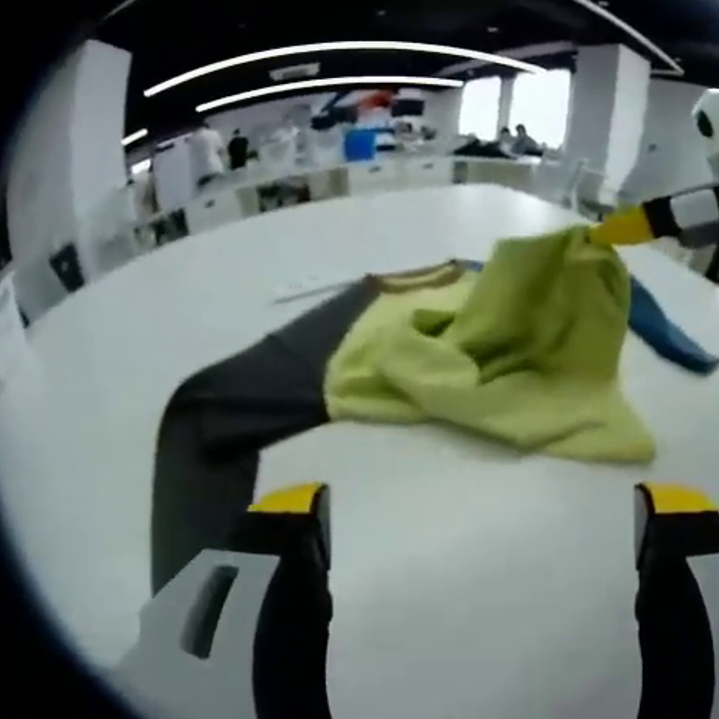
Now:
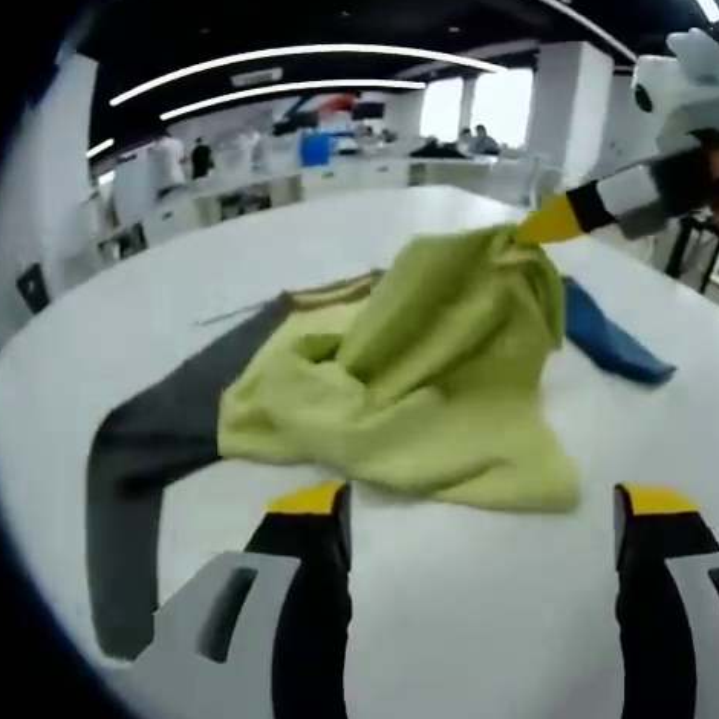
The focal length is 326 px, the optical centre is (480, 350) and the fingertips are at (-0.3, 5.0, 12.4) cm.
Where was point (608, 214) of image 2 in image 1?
[676, 226]
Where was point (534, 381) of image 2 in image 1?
[612, 361]
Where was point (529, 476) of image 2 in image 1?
[613, 437]
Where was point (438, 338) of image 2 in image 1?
[532, 321]
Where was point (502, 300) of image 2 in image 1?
[581, 292]
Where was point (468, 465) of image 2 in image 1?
[565, 426]
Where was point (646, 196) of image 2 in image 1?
[710, 215]
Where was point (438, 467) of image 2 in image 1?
[543, 426]
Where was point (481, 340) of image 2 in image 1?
[566, 324]
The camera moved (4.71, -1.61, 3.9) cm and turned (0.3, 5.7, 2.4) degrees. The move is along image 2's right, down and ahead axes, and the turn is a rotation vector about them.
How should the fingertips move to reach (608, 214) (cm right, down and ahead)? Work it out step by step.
In image 1: (676, 226)
Lens distortion: too large to triangulate
Depth ≈ 15.6 cm
Right of the camera ≈ 6.9 cm
Down from the camera ≈ -7.4 cm
From the fingertips = (right, down, depth) - fingertips = (6.9, -7.4, 15.6) - (-0.3, 5.0, 12.4) = (7.2, -12.4, 3.2) cm
Between the fingers? no
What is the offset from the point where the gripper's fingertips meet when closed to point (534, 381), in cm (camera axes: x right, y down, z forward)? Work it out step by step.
In image 1: (612, 361)
Lens distortion: too large to triangulate
Depth ≈ 23.0 cm
Right of the camera = (x - centre x) × depth / focal length = (534 - 480) × 23.0 / 326 = 3.8 cm
Down from the camera = (y - centre y) × depth / focal length = (381 - 350) × 23.0 / 326 = 2.2 cm
From the fingertips = (right, down, depth) - fingertips = (3.8, 2.2, 23.0) - (-0.3, 5.0, 12.4) = (4.1, -2.8, 10.6) cm
Between the fingers? no
